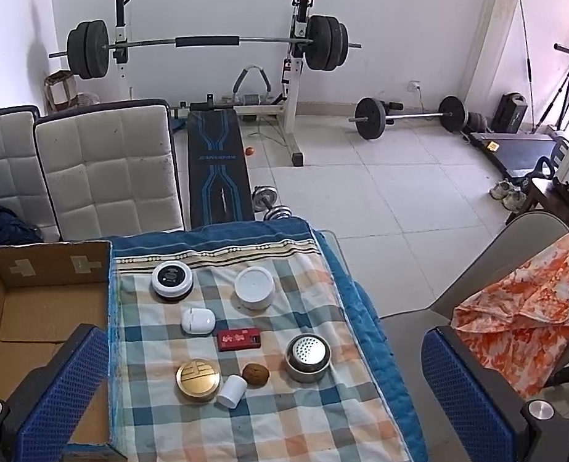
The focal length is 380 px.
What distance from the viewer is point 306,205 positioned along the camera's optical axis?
1.98 metres

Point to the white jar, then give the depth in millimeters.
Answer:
(253, 289), 642 millimeters

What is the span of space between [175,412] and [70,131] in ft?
2.57

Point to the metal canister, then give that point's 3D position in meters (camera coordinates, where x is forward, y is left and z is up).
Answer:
(307, 358), at (0.552, -0.037, -0.193)

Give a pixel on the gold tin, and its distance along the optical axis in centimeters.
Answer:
(196,380), 52.7 centimeters

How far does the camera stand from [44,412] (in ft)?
0.24

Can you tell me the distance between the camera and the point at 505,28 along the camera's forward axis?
2286 mm

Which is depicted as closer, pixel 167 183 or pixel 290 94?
pixel 167 183

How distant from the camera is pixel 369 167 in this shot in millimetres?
2304

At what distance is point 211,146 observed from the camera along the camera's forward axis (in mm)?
1955

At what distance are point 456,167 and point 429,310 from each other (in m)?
1.72

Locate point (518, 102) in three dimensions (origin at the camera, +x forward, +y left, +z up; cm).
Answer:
(270.8, -203.8, 108.0)

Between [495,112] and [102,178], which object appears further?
[495,112]

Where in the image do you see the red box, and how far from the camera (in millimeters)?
(240, 340), 602 millimeters

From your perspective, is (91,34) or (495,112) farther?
(495,112)

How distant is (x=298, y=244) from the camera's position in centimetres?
73.1

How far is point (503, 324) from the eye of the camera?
33.42 inches

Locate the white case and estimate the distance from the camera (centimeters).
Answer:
(198, 320), 61.3 centimeters

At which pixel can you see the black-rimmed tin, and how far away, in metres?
[172, 279], 0.651 metres

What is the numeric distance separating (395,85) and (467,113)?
2.153 feet

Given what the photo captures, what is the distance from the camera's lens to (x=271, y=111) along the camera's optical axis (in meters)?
2.40

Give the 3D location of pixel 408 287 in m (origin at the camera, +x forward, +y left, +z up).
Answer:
(1.684, -0.573, -0.264)

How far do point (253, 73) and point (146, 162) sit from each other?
151.0 cm
